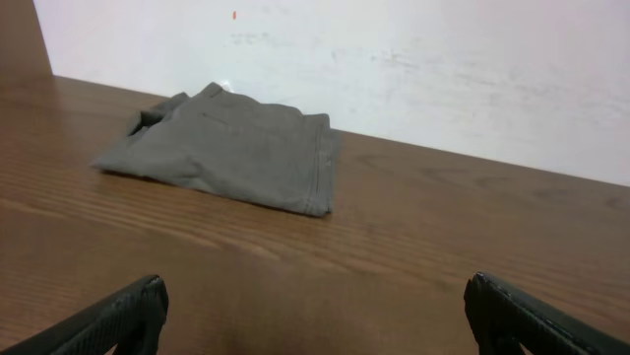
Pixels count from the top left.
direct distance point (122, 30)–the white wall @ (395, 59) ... 48 cm.
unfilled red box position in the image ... Unfilled red box not found.
